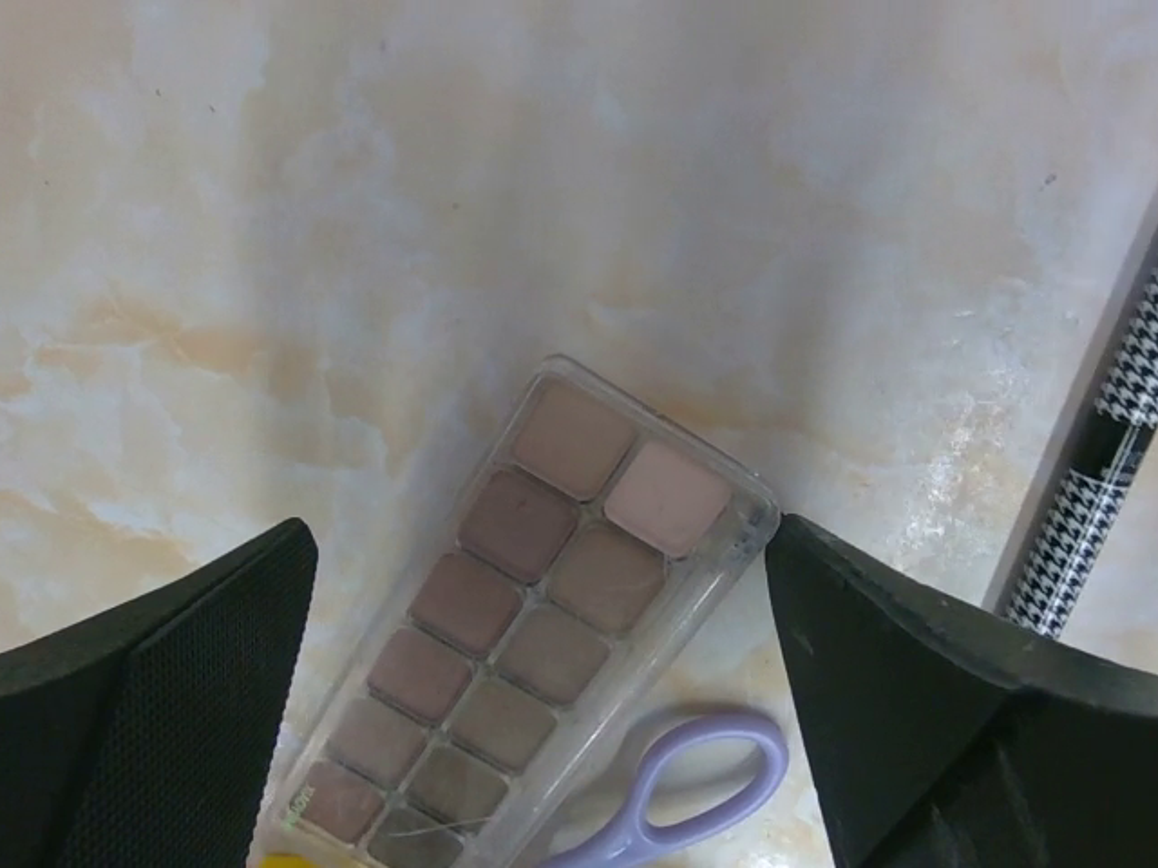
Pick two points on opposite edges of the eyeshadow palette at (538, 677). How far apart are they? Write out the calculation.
Actual size ≈ 5.6 cm
Edges: (399, 585), (614, 728)
Size in pixels = √((614 − 399)² + (728 − 585)²) = 258 px
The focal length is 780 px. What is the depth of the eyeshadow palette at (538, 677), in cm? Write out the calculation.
Depth = focal length × actual size ÷ size in pixels = 780 × 5.6 ÷ 258 = 16.9 cm
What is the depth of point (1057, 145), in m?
0.125
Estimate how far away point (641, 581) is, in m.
0.159
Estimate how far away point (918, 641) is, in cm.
8.9
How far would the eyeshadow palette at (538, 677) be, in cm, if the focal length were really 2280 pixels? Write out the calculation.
Depth = focal length × actual size ÷ size in pixels = 2280 × 5.6 ÷ 258 = 49.5 cm
